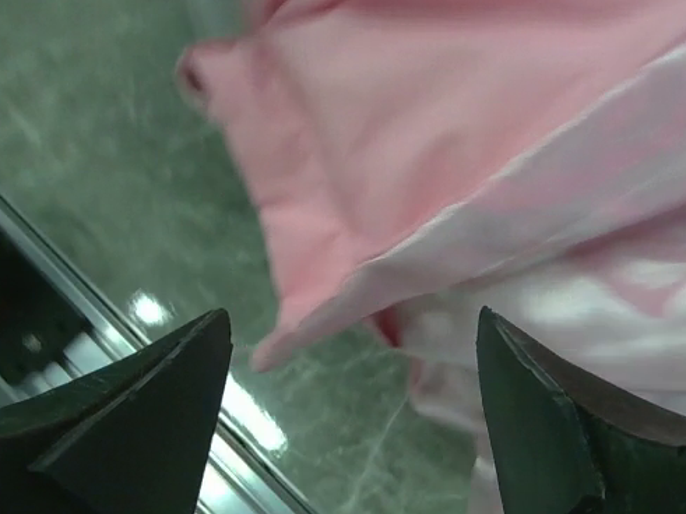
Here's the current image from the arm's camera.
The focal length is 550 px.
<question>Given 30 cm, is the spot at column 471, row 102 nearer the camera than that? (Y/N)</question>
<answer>Y.</answer>
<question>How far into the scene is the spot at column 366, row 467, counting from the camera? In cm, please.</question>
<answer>Depth: 38.2 cm.</answer>
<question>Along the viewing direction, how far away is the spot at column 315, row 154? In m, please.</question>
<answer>It's about 0.196 m away.</answer>
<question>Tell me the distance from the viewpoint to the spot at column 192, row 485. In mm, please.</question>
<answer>It's about 120 mm away.</answer>
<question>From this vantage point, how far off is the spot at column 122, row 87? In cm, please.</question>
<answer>Its depth is about 47.9 cm.</answer>
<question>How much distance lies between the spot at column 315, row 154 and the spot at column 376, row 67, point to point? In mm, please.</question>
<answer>Somewhere around 37 mm.</answer>
